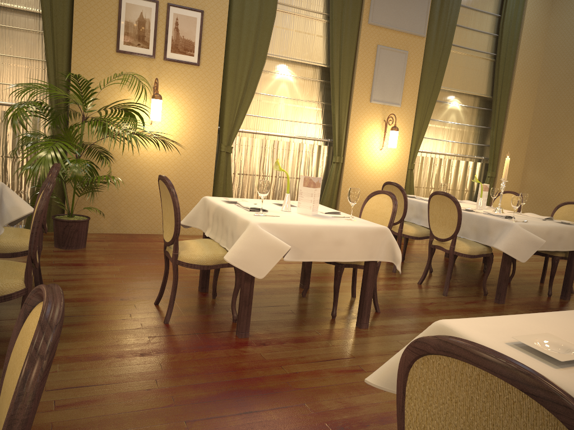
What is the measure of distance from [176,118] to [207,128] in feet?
1.26

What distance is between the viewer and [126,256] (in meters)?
4.78

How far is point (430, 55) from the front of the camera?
282 inches

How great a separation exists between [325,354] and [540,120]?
6.78m

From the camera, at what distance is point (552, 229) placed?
4623 millimetres

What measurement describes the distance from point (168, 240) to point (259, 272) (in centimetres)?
72

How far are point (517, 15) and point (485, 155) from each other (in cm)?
220

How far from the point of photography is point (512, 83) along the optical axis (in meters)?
7.93

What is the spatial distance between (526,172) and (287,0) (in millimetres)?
4881

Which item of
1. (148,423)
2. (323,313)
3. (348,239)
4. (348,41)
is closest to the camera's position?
(148,423)

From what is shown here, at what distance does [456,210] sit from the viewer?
4519mm

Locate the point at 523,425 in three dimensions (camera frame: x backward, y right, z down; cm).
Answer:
(-80, 38, 34)

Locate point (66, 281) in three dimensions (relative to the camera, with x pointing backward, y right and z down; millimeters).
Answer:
(-3872, -1714, 517)

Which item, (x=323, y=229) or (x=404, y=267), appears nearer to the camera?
(x=323, y=229)

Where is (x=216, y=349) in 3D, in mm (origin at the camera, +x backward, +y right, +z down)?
(-2937, -419, 797)

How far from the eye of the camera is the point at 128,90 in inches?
217

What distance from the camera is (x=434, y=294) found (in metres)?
4.64

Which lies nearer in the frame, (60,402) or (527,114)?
(60,402)

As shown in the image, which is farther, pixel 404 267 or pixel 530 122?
pixel 530 122

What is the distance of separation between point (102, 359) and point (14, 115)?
260cm

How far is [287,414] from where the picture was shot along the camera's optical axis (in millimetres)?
2328

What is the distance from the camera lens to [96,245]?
5080mm

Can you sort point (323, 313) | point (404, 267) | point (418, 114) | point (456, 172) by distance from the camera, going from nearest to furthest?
point (323, 313)
point (404, 267)
point (418, 114)
point (456, 172)
